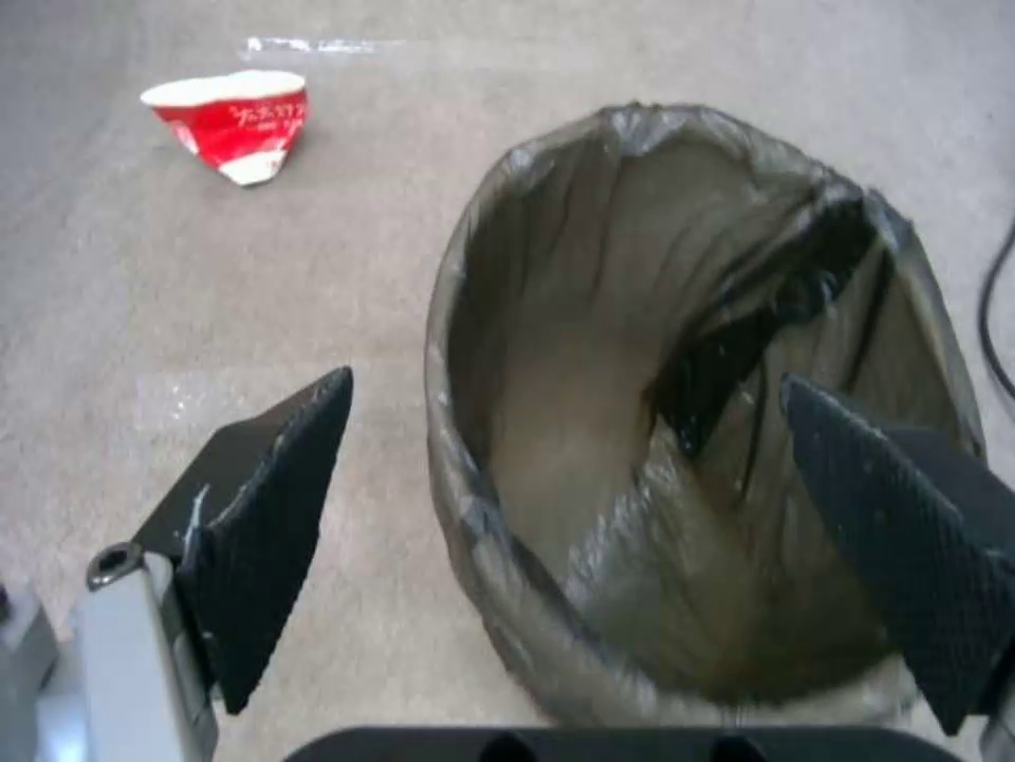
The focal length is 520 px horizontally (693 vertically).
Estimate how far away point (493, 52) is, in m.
0.70
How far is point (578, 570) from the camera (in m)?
0.40
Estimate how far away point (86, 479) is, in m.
0.44
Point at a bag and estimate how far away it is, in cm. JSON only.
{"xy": [635, 350], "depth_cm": 37.6}
